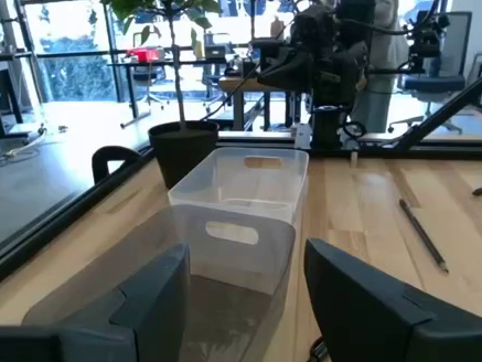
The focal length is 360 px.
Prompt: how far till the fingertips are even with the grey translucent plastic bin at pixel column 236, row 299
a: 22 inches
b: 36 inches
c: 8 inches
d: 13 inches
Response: c

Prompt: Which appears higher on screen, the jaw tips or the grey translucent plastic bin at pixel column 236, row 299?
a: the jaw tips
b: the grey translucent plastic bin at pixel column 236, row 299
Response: a

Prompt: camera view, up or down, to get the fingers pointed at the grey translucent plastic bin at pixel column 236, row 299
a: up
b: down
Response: b

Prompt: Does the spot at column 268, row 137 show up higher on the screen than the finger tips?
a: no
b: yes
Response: b

